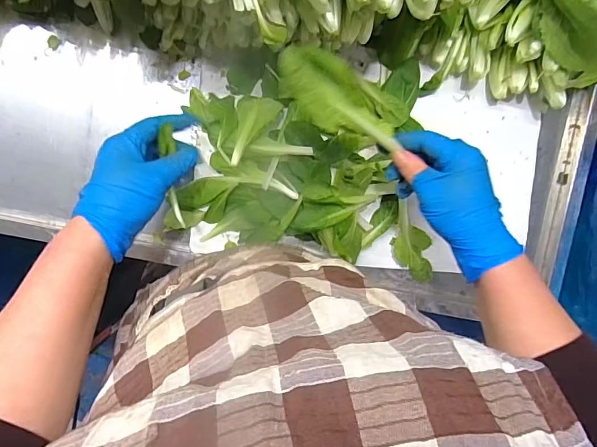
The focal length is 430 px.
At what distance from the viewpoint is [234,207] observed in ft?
1.746

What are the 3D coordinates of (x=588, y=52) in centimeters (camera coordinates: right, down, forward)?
(30.9, -18.2, 45.6)

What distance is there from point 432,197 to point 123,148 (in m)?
0.283

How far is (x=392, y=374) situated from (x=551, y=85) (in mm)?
443

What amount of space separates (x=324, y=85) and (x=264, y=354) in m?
0.232

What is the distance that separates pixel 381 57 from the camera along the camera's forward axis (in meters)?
0.525

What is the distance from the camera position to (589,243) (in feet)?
1.748

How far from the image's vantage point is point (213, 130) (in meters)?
0.486

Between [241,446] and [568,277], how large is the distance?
1.720 feet

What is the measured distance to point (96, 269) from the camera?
339 mm

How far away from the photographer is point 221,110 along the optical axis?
47.6 centimetres

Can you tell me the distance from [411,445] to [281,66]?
28.7 cm

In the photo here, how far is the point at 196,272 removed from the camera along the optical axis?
0.406m

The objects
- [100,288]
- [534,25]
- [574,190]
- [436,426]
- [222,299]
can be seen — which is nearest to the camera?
[436,426]

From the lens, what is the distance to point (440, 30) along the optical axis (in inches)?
20.17

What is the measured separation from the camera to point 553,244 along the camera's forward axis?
22.09 inches

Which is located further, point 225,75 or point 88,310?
point 225,75

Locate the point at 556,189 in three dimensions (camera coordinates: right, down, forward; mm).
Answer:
(342, -45, 566)

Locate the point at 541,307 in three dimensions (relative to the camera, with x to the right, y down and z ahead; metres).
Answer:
(0.199, 0.069, 0.351)

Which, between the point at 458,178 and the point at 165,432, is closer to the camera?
the point at 165,432

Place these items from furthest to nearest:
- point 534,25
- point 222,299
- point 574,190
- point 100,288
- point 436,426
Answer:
point 574,190 → point 534,25 → point 100,288 → point 222,299 → point 436,426

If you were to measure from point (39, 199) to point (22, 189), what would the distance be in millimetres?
22

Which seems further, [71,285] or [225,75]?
[225,75]
